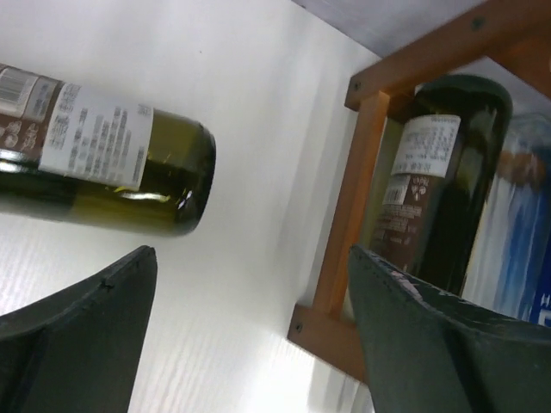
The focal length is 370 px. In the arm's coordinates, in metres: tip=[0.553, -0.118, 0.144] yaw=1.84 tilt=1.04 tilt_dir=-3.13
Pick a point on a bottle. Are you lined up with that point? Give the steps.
Bottle: at (9, 141)
Spot straight below the gripper: (182, 251)
Error right in the picture: about -0.094 m
Error up in the picture: about 0.050 m
Picture right, in the arm's axes = (cos(yaw), sin(yaw)) = (cos(1.84), sin(1.84)) = (-0.266, 0.964)
Picture up, in the arm's axes = (-sin(yaw), cos(yaw)) = (-0.964, -0.266)
Move = error right * picture right + error up * picture up = -0.094 * (-0.266, 0.964) + 0.050 * (-0.964, -0.266) = (-0.023, -0.104) m
Goal = tip + move = (0.553, -0.118) + (-0.023, -0.104) = (0.530, -0.222) m
Distance to move = sqrt((-0.023)^2 + (-0.104)^2) = 0.107 m
Lined up (within 0.02 m)? 0.107 >= 0.02, so no
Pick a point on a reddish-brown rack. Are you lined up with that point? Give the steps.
Reddish-brown rack: at (509, 30)
Spot straight below the gripper: (182, 251)
Error right in the picture: about 0.147 m
Error up in the picture: about 0.119 m
Picture right, in the arm's axes = (cos(yaw), sin(yaw)) = (cos(1.84), sin(1.84)) = (-0.266, 0.964)
Picture up, in the arm's axes = (-sin(yaw), cos(yaw)) = (-0.964, -0.266)
Move = error right * picture right + error up * picture up = 0.147 * (-0.266, 0.964) + 0.119 * (-0.964, -0.266) = (-0.154, 0.110) m
Goal = tip + move = (0.553, -0.118) + (-0.154, 0.110) = (0.399, -0.008) m
Distance to move = sqrt((-0.154)^2 + 0.110^2) = 0.189 m
Lined up (within 0.02 m)? 0.189 >= 0.02, so no
